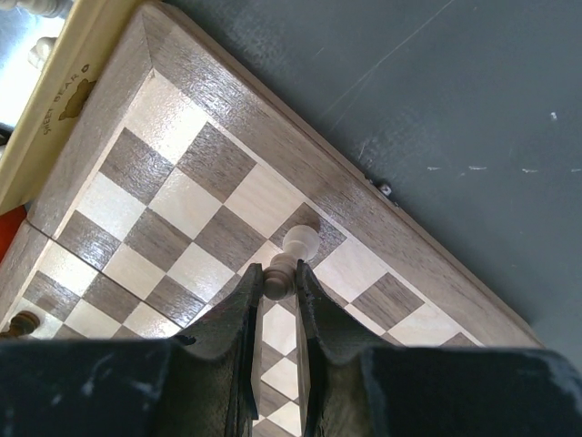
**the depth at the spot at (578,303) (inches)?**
8.7

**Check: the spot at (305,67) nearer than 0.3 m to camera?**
Yep

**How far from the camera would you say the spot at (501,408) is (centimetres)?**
3.0

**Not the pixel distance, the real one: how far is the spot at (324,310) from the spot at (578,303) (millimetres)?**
217

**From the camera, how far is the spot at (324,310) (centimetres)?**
9.3

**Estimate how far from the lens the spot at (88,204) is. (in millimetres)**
196

